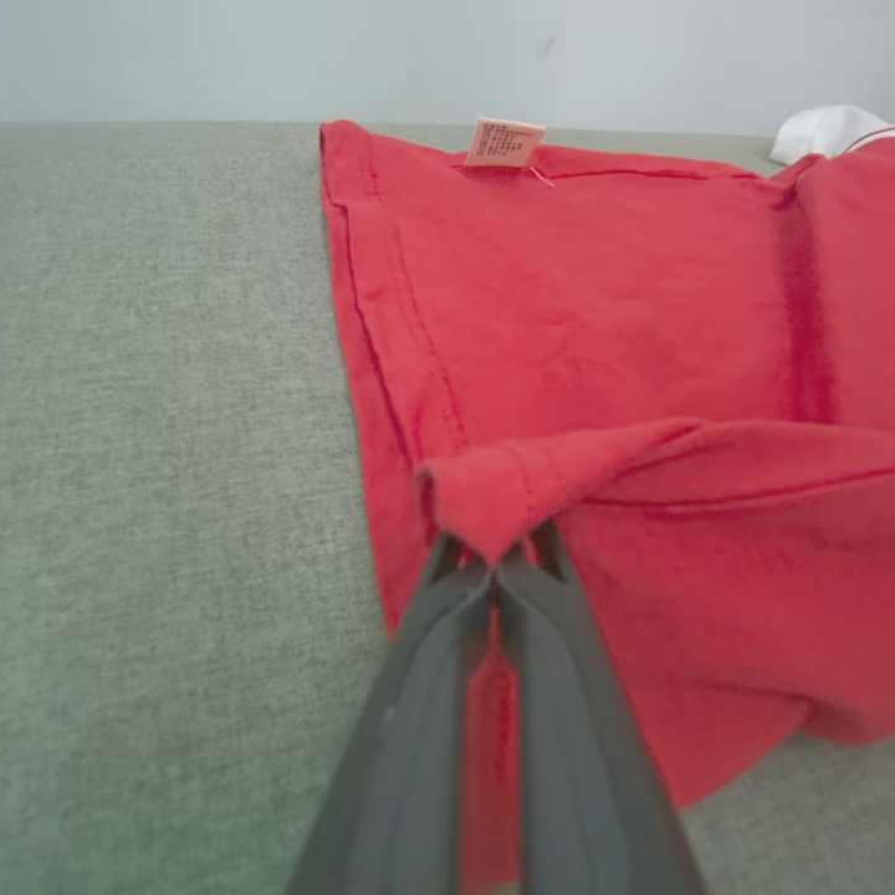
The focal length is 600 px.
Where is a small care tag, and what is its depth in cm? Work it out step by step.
Location: (505, 139)
Edges: (471, 141), (535, 151)
Size in the image = √((535 − 471)² + (151 − 141)²) = 65 px
Real size ≈ 2.8 cm
Distance from the camera = focal length × real size ÷ size in the image = 600 × 2.8 ÷ 65 = 25.8 cm
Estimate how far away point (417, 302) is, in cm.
18.8
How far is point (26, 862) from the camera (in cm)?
9.1
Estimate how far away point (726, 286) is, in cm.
22.6
